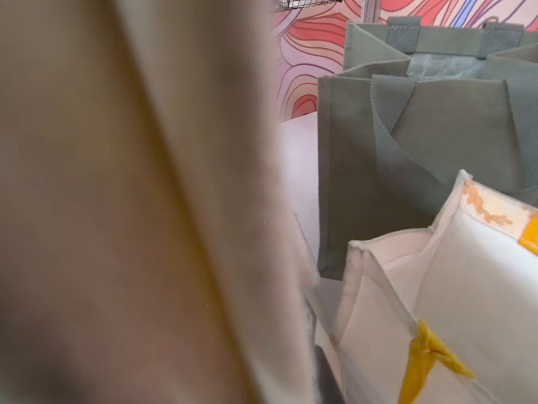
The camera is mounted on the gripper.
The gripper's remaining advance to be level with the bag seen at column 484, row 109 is 22.4 cm.
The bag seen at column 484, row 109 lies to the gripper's right.
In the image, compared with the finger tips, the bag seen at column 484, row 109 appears higher.
